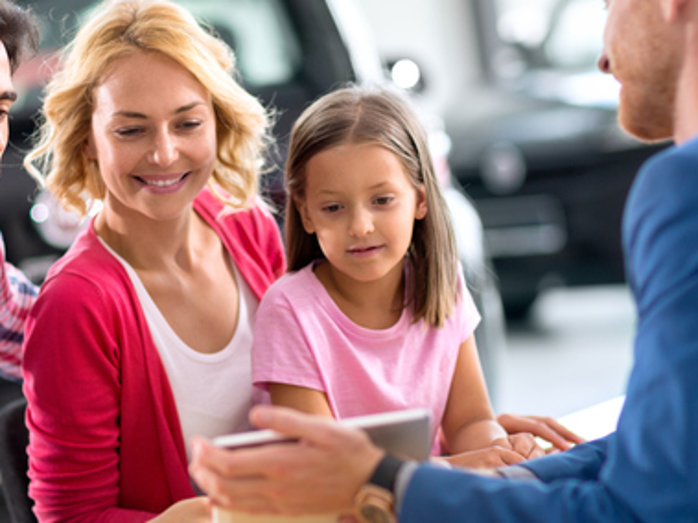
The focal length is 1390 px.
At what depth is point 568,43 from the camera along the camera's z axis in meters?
8.33

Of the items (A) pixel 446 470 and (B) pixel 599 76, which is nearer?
(A) pixel 446 470

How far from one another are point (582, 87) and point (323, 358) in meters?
5.39

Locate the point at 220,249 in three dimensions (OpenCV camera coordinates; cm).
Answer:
(-23, -2, 249)

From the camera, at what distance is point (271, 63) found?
3665 mm

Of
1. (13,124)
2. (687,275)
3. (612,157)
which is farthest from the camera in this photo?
(612,157)

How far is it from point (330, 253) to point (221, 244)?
0.29m

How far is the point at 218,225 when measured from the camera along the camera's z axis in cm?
250

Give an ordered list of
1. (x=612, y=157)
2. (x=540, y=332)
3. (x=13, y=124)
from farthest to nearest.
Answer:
1. (x=540, y=332)
2. (x=612, y=157)
3. (x=13, y=124)

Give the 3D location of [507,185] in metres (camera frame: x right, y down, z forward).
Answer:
(0.80, -0.39, 7.06)

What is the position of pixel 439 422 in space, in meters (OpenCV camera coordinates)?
(0.15, 0.27, 2.33)

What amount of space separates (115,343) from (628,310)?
699cm

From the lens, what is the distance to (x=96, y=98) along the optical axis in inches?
90.3

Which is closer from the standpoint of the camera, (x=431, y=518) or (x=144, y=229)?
(x=431, y=518)

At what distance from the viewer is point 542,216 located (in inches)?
276

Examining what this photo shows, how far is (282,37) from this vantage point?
11.9 feet

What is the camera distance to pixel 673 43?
5.32 ft

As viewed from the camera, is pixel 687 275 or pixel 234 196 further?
pixel 234 196

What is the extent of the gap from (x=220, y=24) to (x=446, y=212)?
1432mm

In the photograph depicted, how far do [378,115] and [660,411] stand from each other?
1.12 m

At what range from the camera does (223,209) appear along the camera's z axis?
8.37 ft

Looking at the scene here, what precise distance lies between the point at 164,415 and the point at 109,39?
63 cm

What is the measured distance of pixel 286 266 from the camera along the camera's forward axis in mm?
2431
